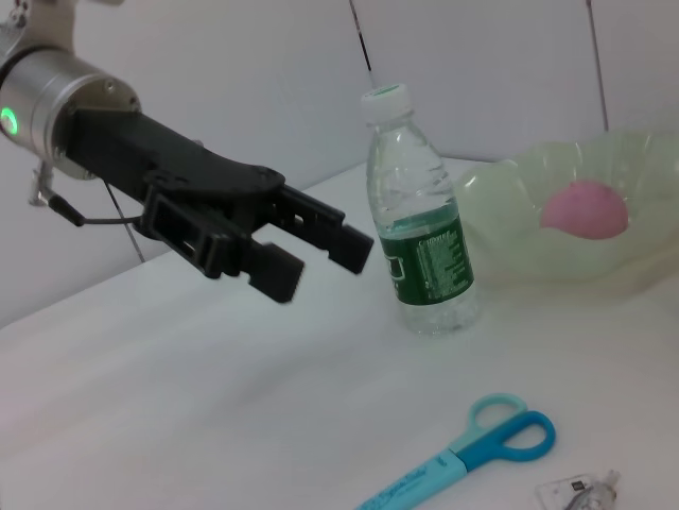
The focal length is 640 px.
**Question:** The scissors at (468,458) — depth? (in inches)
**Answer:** 13.4 inches

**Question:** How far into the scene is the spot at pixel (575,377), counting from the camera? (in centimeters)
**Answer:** 38.4 centimeters

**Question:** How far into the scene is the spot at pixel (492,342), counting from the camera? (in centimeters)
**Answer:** 44.2 centimeters

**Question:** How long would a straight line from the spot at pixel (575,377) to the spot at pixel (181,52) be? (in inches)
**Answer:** 25.1 inches

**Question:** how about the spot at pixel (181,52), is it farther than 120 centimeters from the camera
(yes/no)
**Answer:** no

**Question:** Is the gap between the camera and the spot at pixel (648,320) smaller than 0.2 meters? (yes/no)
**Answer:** no

